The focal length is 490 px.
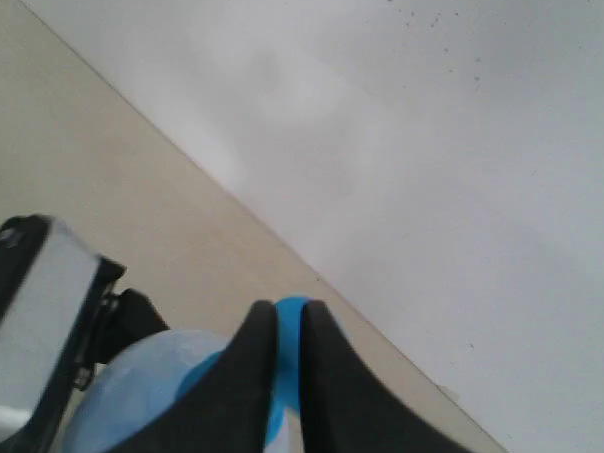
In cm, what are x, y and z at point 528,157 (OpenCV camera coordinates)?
(15.3, -4.7, 33.6)

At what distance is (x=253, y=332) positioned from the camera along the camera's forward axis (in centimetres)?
9.5

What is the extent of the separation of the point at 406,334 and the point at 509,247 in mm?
145

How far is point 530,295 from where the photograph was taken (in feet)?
1.230

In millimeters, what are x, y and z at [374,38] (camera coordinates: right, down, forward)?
(55, -144, 373)

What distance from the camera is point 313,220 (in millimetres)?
490

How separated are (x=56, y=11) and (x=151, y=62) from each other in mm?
197

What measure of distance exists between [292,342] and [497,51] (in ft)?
0.949

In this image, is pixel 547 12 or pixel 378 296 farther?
pixel 378 296

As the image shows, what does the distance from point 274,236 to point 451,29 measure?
0.281m

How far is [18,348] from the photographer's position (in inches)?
5.40

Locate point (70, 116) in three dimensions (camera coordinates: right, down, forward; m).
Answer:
(-0.260, -0.124, 0.551)

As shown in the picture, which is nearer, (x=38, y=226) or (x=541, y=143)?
(x=38, y=226)

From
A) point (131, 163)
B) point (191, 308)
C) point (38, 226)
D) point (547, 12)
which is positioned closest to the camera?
point (38, 226)

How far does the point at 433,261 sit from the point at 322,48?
0.660 ft

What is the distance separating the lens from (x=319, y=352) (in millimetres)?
88

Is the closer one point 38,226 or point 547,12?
point 38,226

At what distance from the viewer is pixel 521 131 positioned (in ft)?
1.088

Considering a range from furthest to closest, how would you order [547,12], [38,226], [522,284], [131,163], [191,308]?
[131,163] > [191,308] > [522,284] > [547,12] > [38,226]

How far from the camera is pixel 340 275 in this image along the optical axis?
49.8 cm

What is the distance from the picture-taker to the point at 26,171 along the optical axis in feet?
1.570

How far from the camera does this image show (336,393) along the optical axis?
0.075 m

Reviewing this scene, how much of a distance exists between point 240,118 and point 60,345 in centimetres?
38.0
